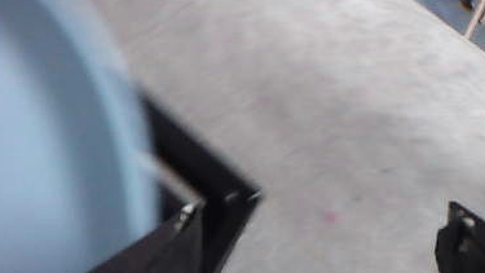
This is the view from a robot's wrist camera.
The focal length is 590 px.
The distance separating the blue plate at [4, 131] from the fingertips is 15.0 centimeters.
